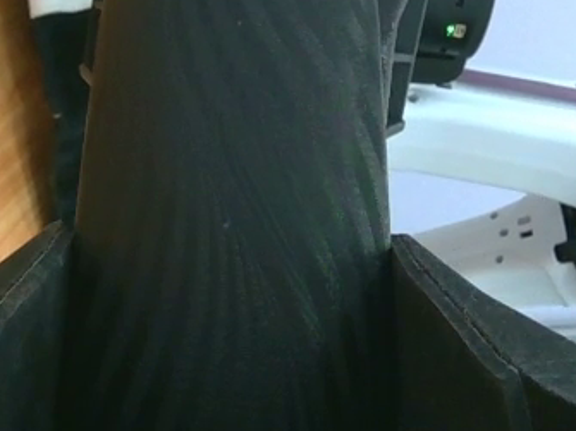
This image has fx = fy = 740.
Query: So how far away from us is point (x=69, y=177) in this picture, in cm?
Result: 46.1 centimeters
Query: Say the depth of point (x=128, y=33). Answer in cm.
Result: 14.0 centimeters
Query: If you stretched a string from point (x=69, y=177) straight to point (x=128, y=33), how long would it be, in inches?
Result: 13.3 inches
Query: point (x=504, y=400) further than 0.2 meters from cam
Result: no
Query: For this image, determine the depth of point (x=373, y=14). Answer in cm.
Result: 15.2 centimeters
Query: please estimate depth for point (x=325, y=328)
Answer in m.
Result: 0.125 meters
